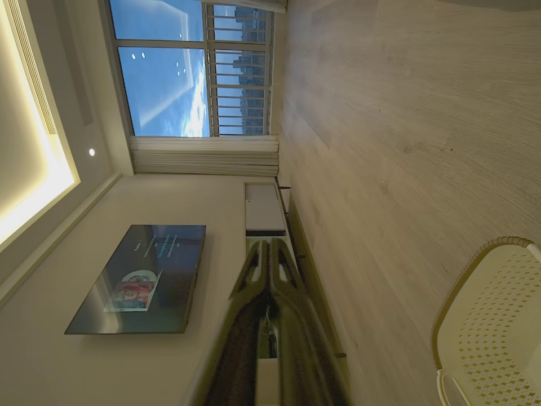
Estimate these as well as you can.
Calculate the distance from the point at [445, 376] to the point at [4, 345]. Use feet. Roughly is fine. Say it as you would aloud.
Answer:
eight feet
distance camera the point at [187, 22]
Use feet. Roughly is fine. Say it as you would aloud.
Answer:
twelve feet
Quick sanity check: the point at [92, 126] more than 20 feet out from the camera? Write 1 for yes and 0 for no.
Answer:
0
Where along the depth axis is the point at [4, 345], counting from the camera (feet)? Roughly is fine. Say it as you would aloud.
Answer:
five feet
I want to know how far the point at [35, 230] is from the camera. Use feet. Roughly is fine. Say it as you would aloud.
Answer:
eight feet
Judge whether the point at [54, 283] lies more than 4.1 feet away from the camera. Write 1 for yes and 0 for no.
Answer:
1
